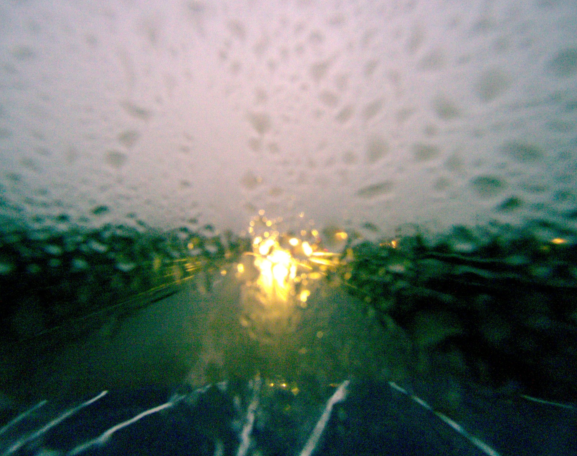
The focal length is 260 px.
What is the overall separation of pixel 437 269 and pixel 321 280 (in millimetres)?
7007

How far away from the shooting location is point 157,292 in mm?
10562

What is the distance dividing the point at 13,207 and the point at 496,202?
116ft

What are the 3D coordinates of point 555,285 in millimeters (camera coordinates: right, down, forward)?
(3573, 804, 3874)

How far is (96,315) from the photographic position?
6583 millimetres

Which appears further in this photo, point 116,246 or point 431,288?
point 116,246

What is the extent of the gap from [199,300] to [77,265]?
1164 inches

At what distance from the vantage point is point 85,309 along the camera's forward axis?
23.2 ft

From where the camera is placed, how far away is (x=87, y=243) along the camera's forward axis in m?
26.2

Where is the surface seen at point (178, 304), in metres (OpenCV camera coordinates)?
(-3.59, 2.47, 7.87)

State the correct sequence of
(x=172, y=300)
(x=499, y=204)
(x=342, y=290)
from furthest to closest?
(x=342, y=290)
(x=172, y=300)
(x=499, y=204)

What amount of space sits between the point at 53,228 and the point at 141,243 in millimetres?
9725

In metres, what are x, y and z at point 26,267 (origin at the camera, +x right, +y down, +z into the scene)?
(-23.69, 3.48, 20.58)

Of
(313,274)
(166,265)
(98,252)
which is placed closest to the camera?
(166,265)

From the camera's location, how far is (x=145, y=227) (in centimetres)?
2920

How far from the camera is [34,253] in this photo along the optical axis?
21632 mm

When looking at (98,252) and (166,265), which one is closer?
(166,265)

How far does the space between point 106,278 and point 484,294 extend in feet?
40.2

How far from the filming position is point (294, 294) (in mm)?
9464

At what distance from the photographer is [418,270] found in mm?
7085

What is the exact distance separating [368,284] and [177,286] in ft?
29.7

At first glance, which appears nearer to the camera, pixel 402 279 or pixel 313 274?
pixel 402 279

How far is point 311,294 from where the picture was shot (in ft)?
30.5
